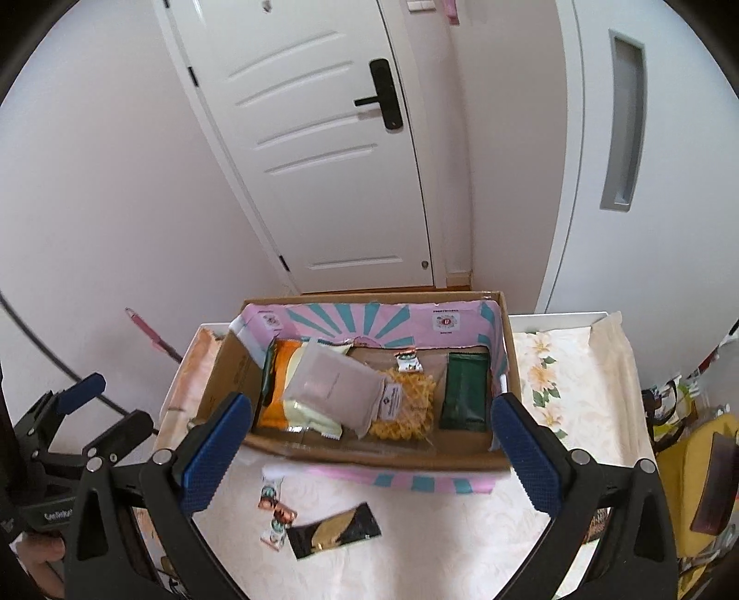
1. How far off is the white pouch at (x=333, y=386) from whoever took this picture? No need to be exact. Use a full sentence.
The white pouch at (x=333, y=386) sits 0.28 m from the camera.
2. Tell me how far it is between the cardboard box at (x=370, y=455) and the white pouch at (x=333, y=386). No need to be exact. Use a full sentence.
The straight-line distance between the cardboard box at (x=370, y=455) and the white pouch at (x=333, y=386) is 0.09 m.
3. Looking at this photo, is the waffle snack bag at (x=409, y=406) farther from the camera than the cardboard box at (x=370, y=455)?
Yes.
